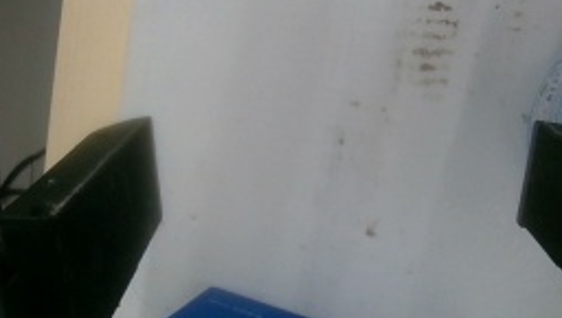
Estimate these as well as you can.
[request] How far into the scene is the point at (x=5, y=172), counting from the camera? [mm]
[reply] 1371mm
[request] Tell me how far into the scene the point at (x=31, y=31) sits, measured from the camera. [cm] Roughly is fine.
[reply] 129cm
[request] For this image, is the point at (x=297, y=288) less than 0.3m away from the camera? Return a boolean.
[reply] false
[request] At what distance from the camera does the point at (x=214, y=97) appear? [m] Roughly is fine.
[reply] 0.41m
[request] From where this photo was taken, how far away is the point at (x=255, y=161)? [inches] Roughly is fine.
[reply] 16in
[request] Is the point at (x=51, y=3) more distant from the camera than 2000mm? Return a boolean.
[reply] false
